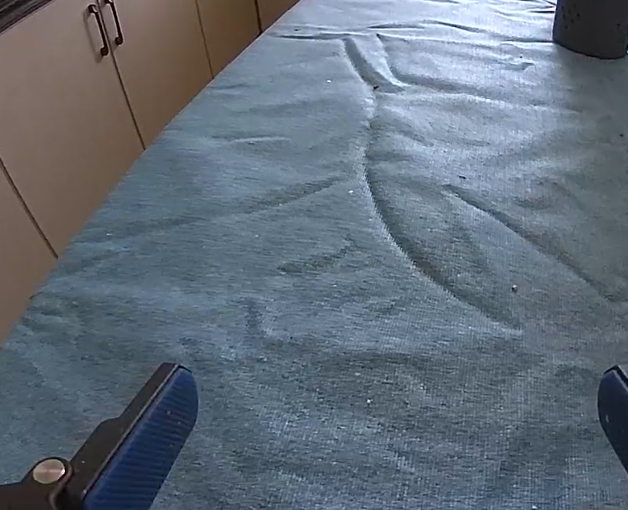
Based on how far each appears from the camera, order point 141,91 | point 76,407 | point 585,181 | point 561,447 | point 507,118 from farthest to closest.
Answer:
point 141,91
point 507,118
point 585,181
point 76,407
point 561,447

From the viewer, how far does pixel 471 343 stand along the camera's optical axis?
0.174m

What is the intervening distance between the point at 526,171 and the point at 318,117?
0.445 ft

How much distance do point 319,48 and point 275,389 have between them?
0.307 metres

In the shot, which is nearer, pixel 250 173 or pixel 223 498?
pixel 223 498

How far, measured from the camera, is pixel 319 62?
359 millimetres

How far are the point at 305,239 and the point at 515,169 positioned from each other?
4.80 inches

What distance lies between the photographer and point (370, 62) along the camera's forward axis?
1.133ft

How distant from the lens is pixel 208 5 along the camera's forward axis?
1.281m

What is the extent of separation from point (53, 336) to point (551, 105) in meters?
0.330

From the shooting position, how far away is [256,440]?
0.159 m

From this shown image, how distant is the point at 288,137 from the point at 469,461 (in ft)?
0.698

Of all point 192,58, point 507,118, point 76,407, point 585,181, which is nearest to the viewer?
point 76,407

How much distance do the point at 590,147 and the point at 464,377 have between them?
17.8 centimetres

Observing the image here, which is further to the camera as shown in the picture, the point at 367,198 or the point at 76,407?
the point at 367,198

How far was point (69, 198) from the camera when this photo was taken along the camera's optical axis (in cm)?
94.4

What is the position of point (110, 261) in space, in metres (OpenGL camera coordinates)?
(-0.106, -0.004, -0.230)

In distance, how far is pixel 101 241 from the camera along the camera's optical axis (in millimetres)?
241

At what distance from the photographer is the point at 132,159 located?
3.726 feet

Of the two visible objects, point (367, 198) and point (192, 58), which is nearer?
point (367, 198)

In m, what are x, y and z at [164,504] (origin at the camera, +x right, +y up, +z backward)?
(-0.056, -0.087, -0.145)

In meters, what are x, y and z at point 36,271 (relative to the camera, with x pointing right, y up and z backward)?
(-0.589, -0.041, -0.880)

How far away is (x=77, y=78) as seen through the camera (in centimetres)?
88.9
